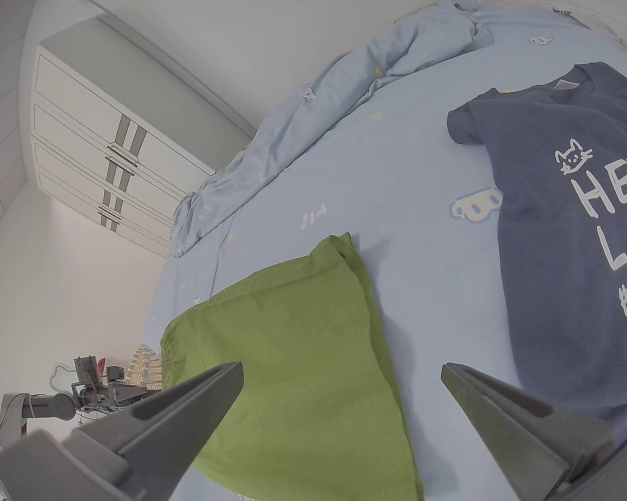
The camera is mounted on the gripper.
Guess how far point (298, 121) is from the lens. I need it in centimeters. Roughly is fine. 49 centimeters
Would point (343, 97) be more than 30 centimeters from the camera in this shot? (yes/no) yes
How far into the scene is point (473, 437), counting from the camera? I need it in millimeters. 91 millimeters
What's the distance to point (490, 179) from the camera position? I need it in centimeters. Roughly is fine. 17 centimeters
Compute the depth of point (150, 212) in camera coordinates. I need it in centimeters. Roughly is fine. 156 centimeters
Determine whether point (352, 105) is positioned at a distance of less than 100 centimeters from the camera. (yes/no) yes
